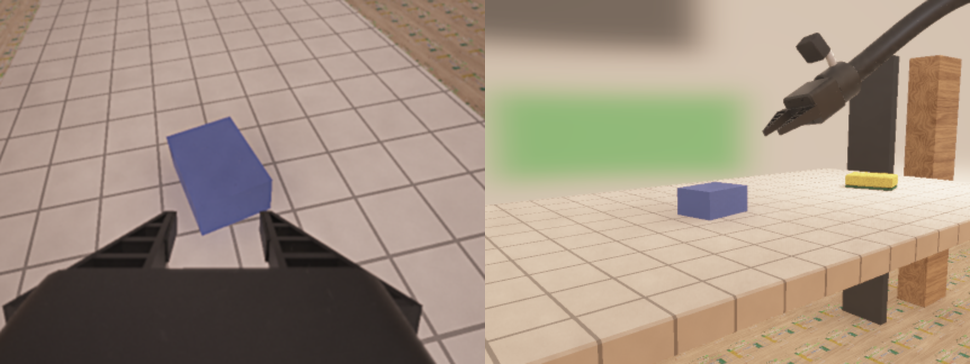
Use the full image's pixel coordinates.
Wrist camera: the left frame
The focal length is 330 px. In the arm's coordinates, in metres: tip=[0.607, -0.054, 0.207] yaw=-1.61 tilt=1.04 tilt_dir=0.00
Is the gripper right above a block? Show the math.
Block: at (219, 175)
Where the gripper would land, going straight down: (232, 310)
Error right in the image ~ -0.006 m
Error up in the image ~ 0.086 m
Image right, in the arm's axes = (cos(yaw), sin(yaw)) = (cos(-1.61), sin(-1.61)) = (-0.039, -0.999)
Image up, in the arm's axes = (-sin(yaw), cos(yaw)) = (0.999, -0.039)
Move = error right * image right + error up * image up = -0.006 * (-0.039, -0.999) + 0.086 * (0.999, -0.039) = (0.086, 0.003) m
Target = tip + move = (0.607, -0.054) + (0.086, 0.003) = (0.693, -0.051) m
Distance to move = sqrt(0.086**2 + 0.003**2) = 0.086 m
Lined up (within 0.02 m)? 0.086 >= 0.02, so no
